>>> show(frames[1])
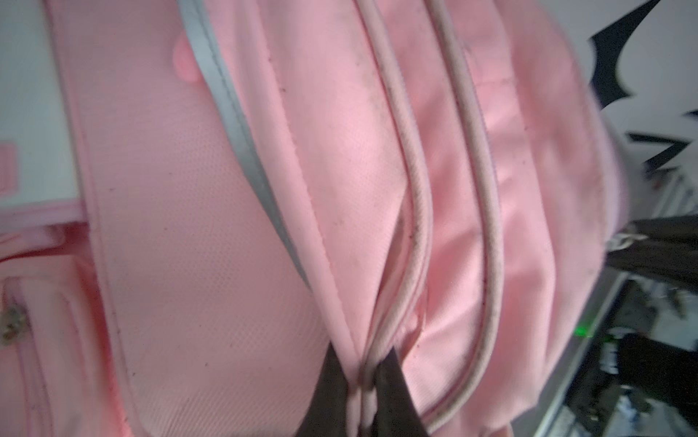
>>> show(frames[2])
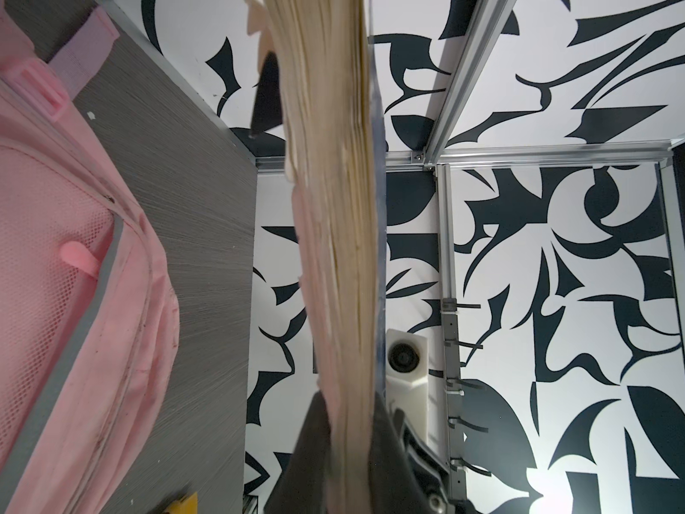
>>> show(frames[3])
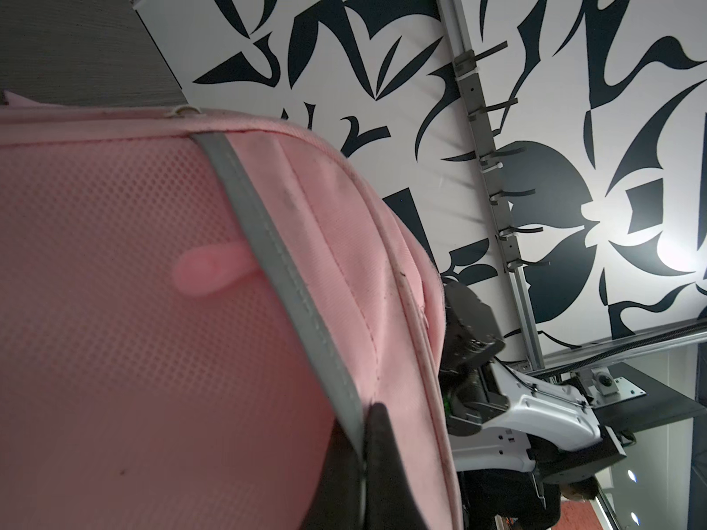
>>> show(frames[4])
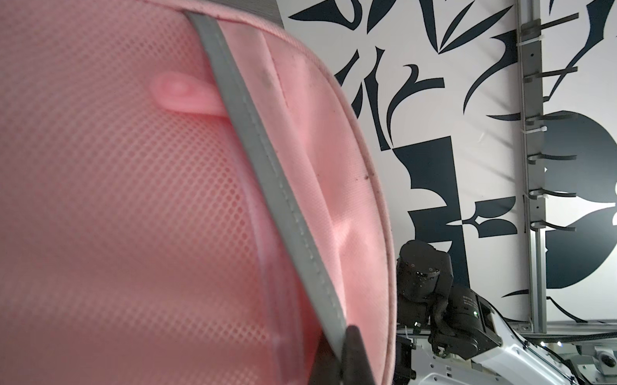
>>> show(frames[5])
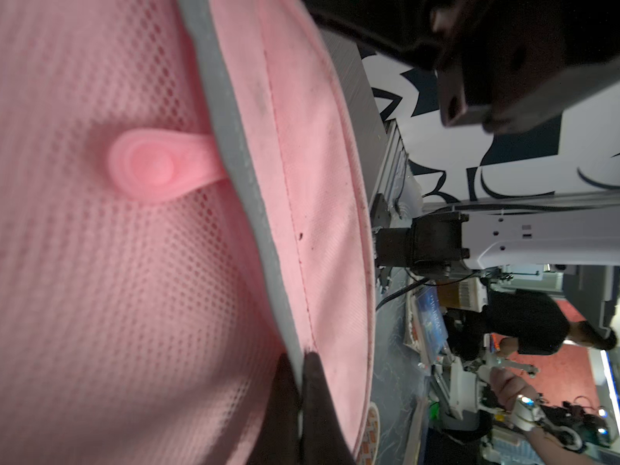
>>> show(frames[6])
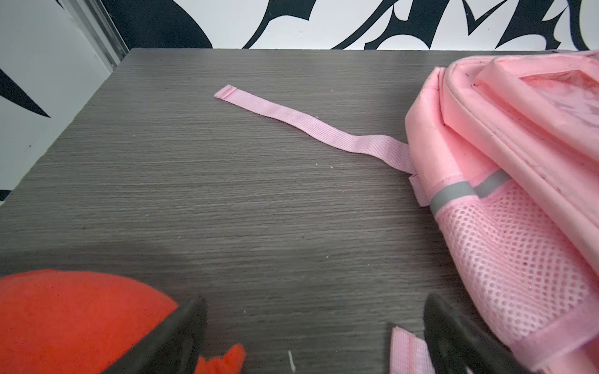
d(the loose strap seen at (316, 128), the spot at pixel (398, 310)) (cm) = 17
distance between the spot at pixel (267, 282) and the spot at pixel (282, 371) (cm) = 5
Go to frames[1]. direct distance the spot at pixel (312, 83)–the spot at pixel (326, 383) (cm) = 8
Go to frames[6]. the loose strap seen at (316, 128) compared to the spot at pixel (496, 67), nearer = spot at pixel (496, 67)
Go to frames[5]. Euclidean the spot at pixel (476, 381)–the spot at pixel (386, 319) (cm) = 62
